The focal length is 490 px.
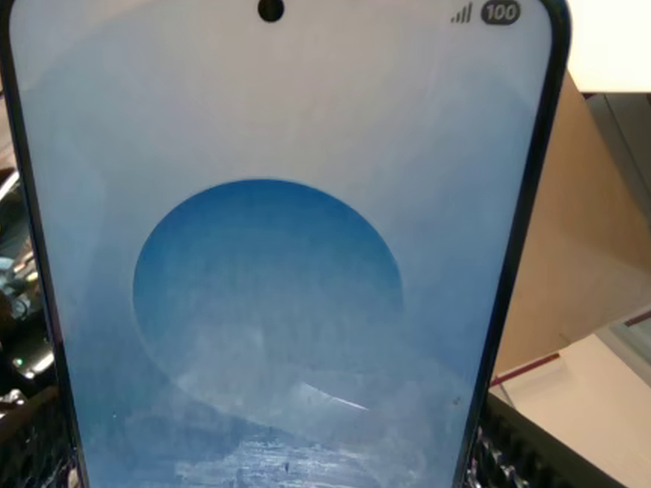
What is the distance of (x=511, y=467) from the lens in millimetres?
79

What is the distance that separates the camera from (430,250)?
7.6cm

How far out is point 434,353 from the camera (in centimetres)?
8.3

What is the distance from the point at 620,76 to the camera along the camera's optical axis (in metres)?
0.736

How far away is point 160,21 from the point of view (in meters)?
0.061

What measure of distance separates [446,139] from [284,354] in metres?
0.042

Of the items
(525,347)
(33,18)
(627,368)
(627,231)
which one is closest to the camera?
(33,18)

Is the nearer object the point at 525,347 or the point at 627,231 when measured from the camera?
the point at 627,231

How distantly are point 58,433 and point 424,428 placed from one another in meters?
0.065

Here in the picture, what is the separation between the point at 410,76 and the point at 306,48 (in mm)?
14

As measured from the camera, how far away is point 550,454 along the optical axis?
72mm

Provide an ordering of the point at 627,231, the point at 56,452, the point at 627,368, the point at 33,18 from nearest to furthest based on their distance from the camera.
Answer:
1. the point at 33,18
2. the point at 56,452
3. the point at 627,231
4. the point at 627,368

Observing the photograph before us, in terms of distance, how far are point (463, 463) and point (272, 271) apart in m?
0.052

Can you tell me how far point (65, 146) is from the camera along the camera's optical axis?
0.216 ft

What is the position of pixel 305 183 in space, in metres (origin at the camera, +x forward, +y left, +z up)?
(0.071, 0.003, 0.009)

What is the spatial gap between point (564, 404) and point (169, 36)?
3.114m

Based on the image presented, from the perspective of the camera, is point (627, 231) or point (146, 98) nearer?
point (146, 98)

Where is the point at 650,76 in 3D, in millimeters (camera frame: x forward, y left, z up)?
(670, -414, 216)

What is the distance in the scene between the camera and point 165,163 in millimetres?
68

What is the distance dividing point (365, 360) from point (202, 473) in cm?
3.9

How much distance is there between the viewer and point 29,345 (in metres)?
0.417

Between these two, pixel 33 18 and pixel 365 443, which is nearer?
pixel 33 18

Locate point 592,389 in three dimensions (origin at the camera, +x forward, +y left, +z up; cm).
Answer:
(270.7, -138.8, -76.1)
